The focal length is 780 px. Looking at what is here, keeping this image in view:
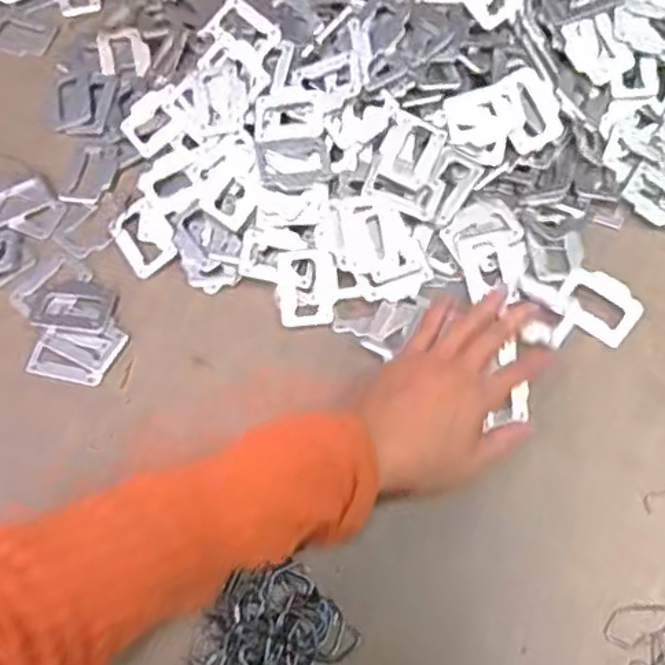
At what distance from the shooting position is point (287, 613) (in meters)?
0.440

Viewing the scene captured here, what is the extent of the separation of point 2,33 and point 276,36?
241mm

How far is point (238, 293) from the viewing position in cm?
52.9

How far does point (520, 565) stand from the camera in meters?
0.450

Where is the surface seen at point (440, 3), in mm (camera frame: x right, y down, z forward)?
(78, -238, 560)

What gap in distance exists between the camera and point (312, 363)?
51.2 centimetres

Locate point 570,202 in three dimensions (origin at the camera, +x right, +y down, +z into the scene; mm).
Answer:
(166, -91, 539)

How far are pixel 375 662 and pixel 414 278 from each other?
0.236 m

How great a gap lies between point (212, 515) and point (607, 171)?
36.8 centimetres

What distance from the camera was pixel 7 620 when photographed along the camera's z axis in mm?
325

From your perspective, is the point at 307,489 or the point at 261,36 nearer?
the point at 307,489

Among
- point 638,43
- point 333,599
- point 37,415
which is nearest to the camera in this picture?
point 333,599

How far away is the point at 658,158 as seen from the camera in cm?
55.9

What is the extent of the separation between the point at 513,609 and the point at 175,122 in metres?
0.397

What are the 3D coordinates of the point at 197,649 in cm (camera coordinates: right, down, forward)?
(-7.5, 17.5, 43.6)

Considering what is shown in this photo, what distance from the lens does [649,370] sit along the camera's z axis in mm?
502

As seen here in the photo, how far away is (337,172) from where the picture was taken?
535mm

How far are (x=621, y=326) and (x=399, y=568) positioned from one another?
214mm

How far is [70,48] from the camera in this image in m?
0.629

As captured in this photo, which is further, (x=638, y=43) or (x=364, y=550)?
(x=638, y=43)

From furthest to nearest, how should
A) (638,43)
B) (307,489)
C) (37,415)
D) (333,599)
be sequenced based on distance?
(638,43) > (37,415) > (333,599) > (307,489)

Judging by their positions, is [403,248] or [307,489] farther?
[403,248]

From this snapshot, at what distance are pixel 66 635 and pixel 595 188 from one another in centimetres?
43.0
